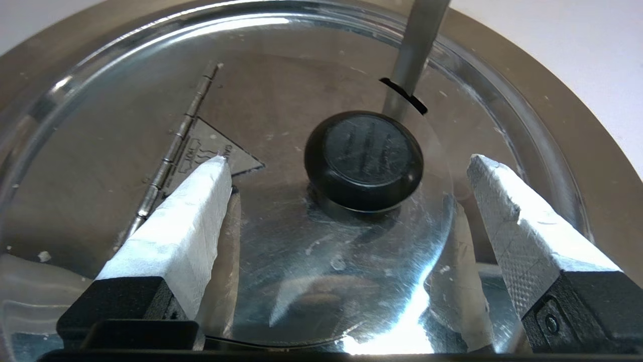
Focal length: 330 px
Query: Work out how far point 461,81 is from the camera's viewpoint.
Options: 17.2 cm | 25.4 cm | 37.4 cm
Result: 17.2 cm
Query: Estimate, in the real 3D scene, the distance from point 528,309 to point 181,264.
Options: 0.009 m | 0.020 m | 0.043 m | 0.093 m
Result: 0.093 m
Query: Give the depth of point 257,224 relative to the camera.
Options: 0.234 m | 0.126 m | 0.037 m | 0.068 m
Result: 0.126 m
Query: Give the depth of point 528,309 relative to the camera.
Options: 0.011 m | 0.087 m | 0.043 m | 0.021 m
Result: 0.087 m
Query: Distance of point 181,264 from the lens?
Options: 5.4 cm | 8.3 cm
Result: 8.3 cm
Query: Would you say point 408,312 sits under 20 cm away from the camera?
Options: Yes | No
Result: Yes
